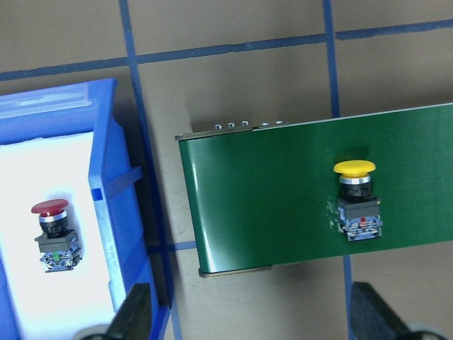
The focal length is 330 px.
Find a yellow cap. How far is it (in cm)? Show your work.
Pixel: (352, 169)
Opposite edges: (333, 168), (374, 168)
Size in pixels = 374 − 333 = 41 px
Actual size ≈ 4.0 cm
Distance = focal length × actual size ÷ size in pixels = 330 × 4.0 ÷ 41 = 32.2 cm
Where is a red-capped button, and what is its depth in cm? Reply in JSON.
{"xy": [54, 207], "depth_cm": 36.1}
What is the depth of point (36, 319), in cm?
40.8
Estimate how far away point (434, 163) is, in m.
0.354
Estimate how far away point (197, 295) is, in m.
0.444
